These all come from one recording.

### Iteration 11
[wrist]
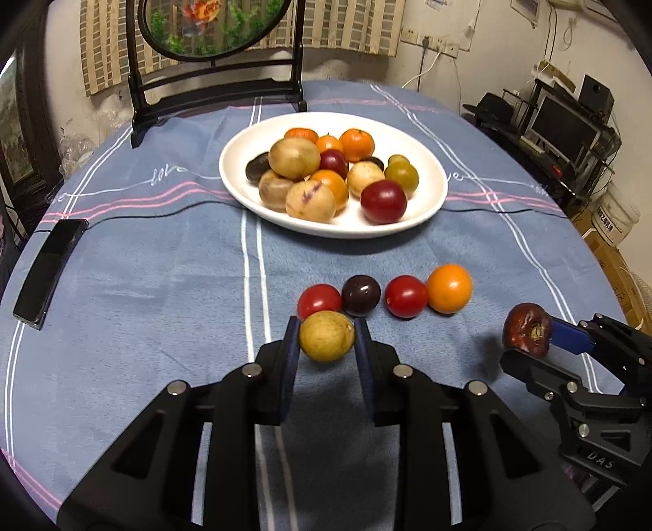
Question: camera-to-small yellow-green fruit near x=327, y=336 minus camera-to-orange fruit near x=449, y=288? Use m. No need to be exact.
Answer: -0.06 meters

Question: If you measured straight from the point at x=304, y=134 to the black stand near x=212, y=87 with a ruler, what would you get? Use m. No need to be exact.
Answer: 0.31 meters

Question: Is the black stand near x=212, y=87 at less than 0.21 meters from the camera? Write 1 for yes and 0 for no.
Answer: 0

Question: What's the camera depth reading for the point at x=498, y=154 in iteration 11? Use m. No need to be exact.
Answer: 0.40 meters


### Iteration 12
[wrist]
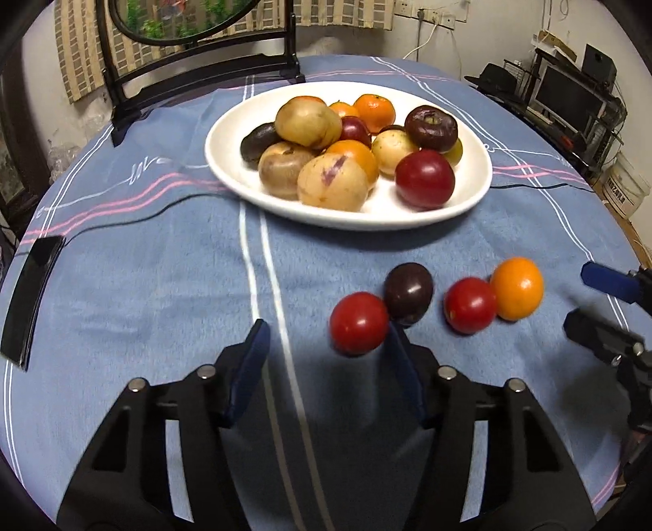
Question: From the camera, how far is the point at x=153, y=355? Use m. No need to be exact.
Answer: 0.11 meters

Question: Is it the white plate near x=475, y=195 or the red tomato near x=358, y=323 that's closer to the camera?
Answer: the red tomato


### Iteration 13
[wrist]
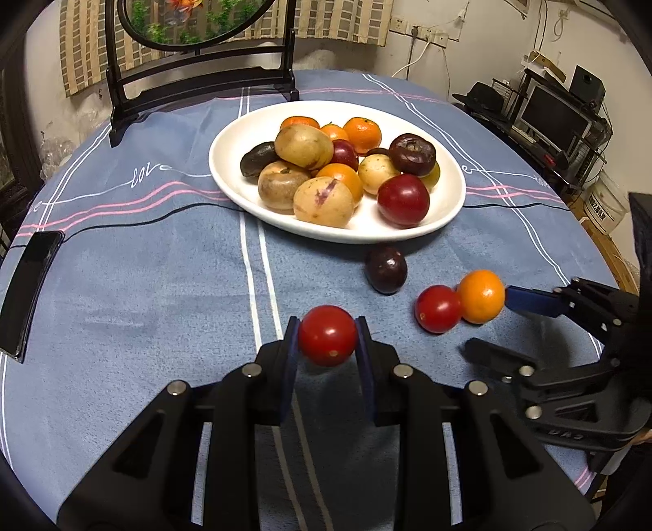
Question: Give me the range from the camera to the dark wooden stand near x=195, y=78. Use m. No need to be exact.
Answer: 0.33 meters

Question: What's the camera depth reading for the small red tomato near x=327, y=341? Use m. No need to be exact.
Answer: 0.10 meters

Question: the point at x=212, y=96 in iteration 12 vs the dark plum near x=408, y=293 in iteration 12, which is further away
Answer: the point at x=212, y=96 in iteration 12

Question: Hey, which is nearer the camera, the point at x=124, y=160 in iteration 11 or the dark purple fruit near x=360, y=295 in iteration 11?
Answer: the dark purple fruit near x=360, y=295 in iteration 11


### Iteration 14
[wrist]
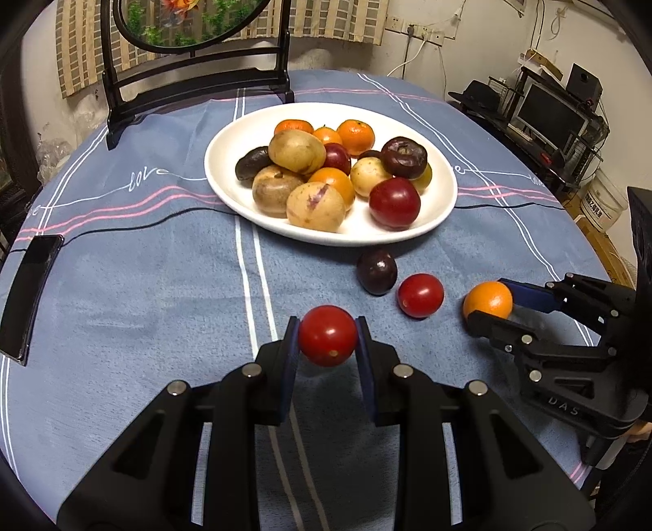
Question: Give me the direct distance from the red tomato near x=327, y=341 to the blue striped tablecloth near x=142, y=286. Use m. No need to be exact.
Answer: 0.15 meters


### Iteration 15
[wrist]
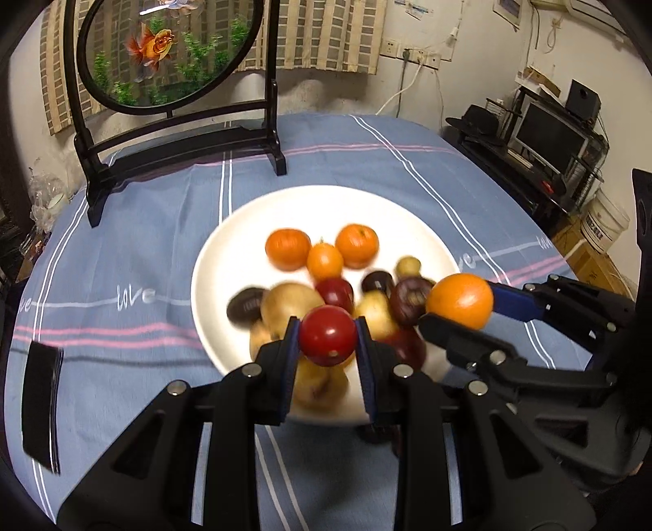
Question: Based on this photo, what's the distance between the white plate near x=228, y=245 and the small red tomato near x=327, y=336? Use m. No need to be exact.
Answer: 0.18 meters


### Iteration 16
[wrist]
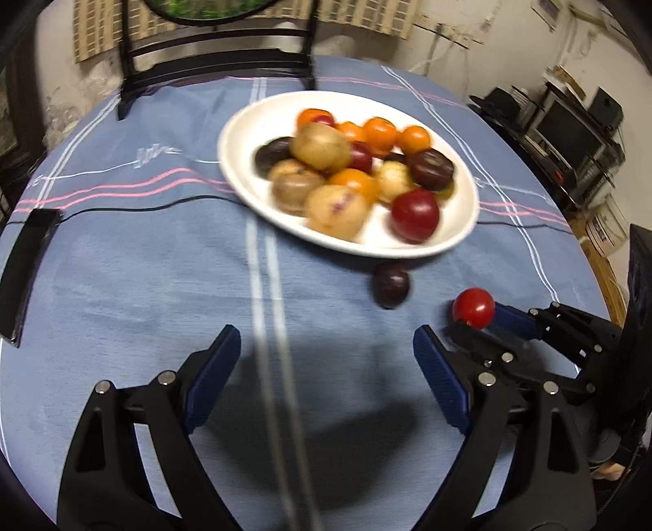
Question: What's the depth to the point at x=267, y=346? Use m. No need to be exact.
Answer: 0.14 meters

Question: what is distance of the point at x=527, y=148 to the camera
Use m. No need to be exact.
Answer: 0.75 meters

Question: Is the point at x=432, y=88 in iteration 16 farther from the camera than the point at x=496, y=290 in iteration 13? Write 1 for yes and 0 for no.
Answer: 1

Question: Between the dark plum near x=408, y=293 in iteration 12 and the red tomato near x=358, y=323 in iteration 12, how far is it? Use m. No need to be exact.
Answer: 0.03 meters

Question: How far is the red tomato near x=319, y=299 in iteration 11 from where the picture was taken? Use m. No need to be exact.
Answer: 0.15 meters

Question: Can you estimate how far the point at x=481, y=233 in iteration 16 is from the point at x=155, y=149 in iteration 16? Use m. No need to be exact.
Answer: 0.35 meters

